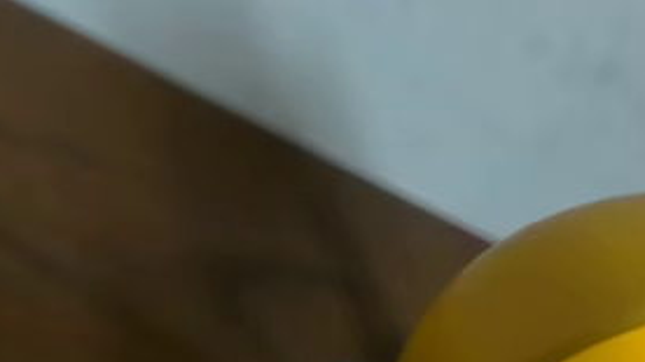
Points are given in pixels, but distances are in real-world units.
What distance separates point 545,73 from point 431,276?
0.444ft

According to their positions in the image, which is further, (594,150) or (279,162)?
(279,162)

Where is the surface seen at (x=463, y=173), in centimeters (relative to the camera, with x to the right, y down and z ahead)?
(7.9, -0.4, 41.5)

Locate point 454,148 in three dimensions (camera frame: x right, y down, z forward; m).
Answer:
(0.072, -0.018, 0.404)

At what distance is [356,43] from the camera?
37.2 cm

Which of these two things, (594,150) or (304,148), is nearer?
(594,150)

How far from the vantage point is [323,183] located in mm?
429

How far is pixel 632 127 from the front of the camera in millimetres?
357

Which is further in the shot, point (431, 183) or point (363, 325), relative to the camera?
point (431, 183)

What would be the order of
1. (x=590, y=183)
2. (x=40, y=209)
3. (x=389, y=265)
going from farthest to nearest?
1. (x=389, y=265)
2. (x=590, y=183)
3. (x=40, y=209)

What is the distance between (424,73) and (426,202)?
9.5cm

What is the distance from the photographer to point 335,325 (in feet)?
1.268

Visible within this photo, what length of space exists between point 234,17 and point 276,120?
0.224 feet

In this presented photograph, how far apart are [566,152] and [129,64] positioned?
238 mm

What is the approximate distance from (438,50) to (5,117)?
0.210 m

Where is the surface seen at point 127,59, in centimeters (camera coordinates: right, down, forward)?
(-10.5, -6.7, 42.2)

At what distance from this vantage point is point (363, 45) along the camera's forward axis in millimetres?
372

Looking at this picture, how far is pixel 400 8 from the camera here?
34.9cm

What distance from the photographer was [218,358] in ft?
1.169

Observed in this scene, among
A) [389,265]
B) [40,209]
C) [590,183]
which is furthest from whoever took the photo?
[389,265]

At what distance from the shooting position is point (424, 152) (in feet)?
1.352

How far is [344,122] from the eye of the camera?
0.414 meters

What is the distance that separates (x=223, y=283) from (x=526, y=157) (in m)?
0.167
